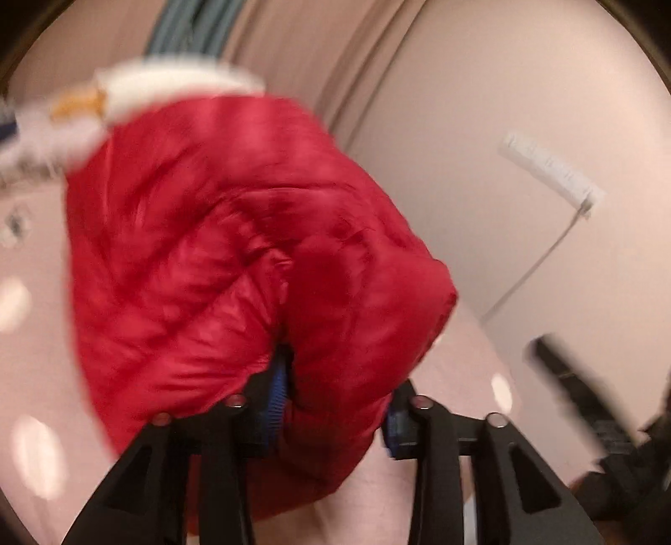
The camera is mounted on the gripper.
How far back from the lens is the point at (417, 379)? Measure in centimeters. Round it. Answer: 30
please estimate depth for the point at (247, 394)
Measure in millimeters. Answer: 77
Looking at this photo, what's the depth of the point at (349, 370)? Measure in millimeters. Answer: 69
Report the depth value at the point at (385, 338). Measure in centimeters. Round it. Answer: 7
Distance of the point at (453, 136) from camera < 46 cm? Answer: nope
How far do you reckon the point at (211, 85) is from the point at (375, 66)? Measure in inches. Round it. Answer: 37
